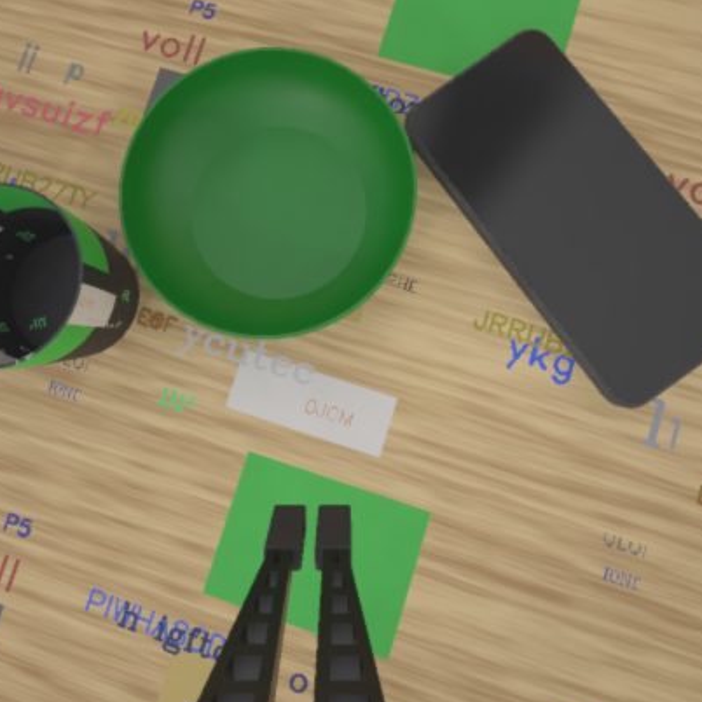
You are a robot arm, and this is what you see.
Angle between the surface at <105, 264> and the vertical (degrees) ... 5
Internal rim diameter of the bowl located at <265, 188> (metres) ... 0.108
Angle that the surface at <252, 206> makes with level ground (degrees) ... 0
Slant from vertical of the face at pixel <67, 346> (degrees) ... 5
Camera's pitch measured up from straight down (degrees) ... 2
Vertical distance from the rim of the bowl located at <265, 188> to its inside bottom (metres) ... 0.026
